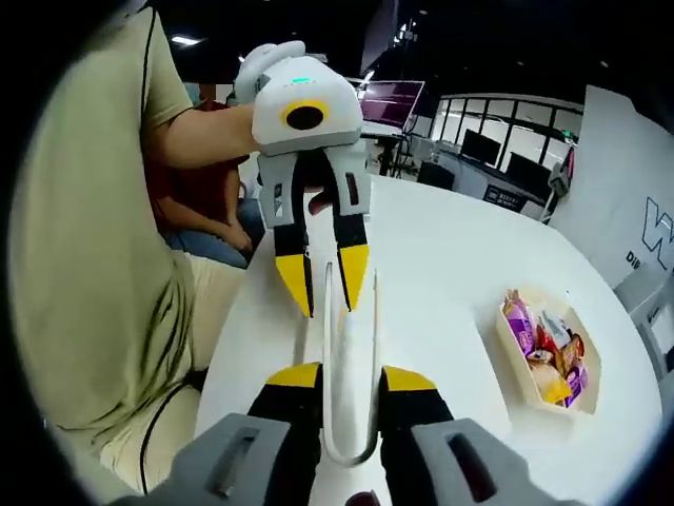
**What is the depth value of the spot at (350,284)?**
15.7 centimeters

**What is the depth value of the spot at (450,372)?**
16.9 centimeters

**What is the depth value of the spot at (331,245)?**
29.8 centimeters

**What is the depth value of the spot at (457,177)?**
223.3 centimeters

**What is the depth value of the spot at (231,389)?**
13.2 centimeters

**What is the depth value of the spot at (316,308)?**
21.0 centimeters

